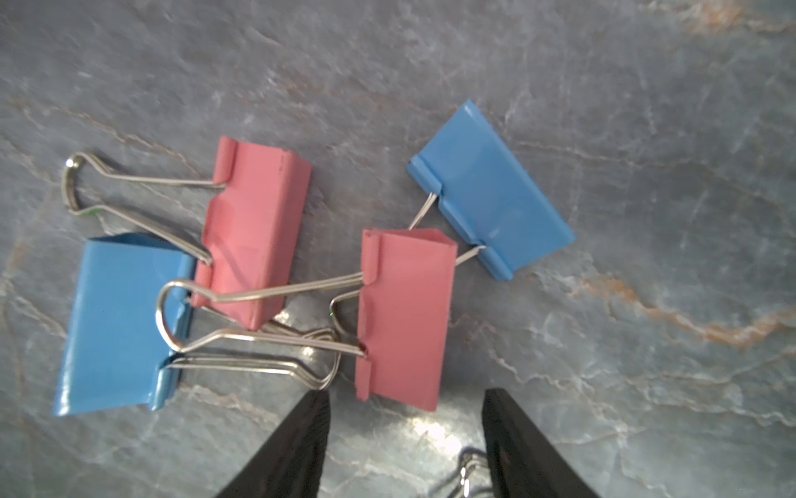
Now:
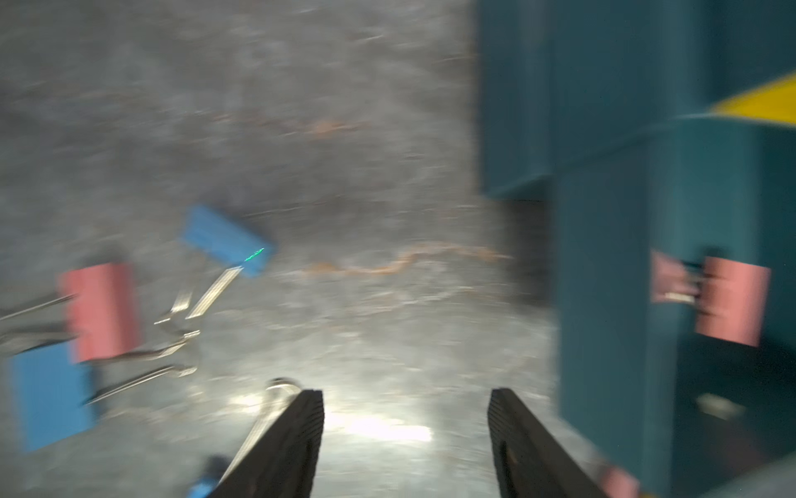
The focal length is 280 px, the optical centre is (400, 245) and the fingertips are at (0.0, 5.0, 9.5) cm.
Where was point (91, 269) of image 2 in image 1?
[257, 151]
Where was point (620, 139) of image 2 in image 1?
out of view
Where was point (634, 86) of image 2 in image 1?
out of view
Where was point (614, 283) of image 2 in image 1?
out of view
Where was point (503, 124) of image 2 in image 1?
out of view
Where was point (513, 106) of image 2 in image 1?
out of view
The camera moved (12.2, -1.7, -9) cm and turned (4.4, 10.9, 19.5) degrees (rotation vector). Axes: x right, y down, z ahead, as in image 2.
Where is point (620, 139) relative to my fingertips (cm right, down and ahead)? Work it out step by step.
In image 1: out of view, so can't triangulate
Depth ≈ 12.4 cm
Right of the camera ≈ 9.8 cm
Down from the camera ≈ -4.4 cm
Offset = (right, down, depth) - fingertips = (9.8, -4.4, 12.4) - (0.0, 5.0, 9.5) = (9.8, -9.4, 2.9) cm
Would closing now pinch that exact spot? no
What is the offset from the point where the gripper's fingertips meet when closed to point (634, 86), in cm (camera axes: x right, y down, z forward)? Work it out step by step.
In image 1: out of view, so can't triangulate
Depth ≈ 11.7 cm
Right of the camera ≈ 9.8 cm
Down from the camera ≈ -6.3 cm
Offset = (right, down, depth) - fingertips = (9.8, -6.3, 11.7) - (0.0, 5.0, 9.5) = (9.8, -11.3, 2.2) cm
Would closing now pinch that exact spot? no
